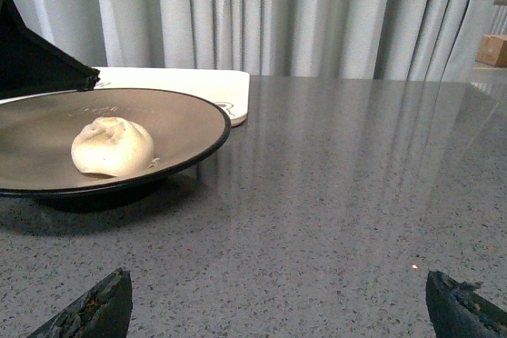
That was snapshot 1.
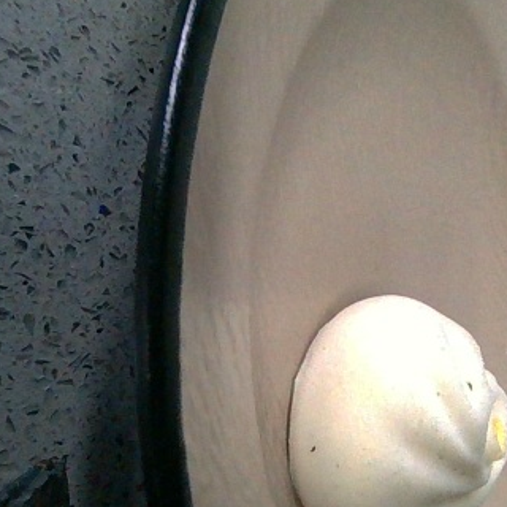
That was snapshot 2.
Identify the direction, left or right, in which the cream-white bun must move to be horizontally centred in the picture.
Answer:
left
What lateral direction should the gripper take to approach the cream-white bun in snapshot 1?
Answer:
left
